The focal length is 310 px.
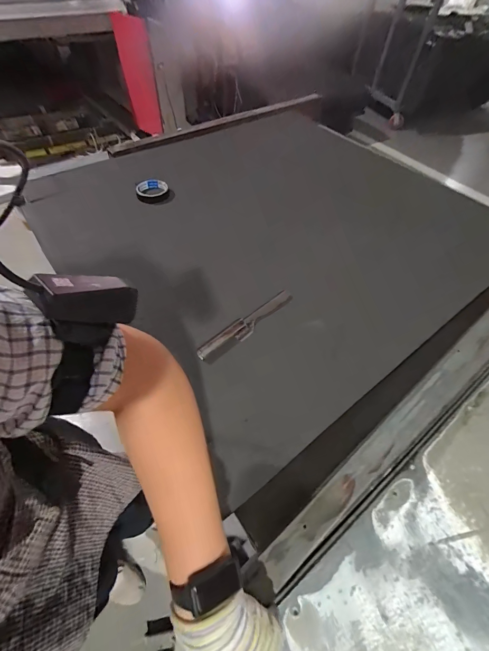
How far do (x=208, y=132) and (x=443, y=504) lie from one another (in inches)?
47.42

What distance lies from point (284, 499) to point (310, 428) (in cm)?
11.4

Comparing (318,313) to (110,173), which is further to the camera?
(110,173)

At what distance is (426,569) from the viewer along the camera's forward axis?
1.377 ft

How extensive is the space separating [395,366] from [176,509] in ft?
1.60

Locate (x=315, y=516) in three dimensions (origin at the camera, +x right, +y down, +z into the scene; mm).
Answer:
(89, 240, 387)

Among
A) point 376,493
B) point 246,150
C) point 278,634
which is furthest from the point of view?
point 246,150

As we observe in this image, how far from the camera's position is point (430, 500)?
18.64 inches

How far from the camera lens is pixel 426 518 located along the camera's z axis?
0.46m

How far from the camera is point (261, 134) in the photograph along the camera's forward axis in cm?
124.3

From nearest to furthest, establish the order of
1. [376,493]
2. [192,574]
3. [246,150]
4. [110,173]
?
[192,574], [376,493], [110,173], [246,150]

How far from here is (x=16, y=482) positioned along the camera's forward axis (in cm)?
39.0

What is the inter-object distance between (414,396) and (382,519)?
19.0 centimetres

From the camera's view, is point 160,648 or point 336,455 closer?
point 336,455

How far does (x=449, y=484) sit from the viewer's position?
1.604ft

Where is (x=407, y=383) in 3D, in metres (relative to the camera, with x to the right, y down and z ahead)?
(0.310, 0.110, 0.585)

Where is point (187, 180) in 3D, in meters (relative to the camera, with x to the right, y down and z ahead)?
(-0.198, -0.508, 1.077)

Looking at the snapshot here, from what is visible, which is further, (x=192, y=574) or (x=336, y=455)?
(x=336, y=455)

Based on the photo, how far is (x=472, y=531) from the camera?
450mm

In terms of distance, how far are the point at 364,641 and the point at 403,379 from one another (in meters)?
0.39

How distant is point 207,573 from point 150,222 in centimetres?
104.7

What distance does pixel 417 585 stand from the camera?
41.0 cm

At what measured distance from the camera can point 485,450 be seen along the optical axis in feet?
1.71
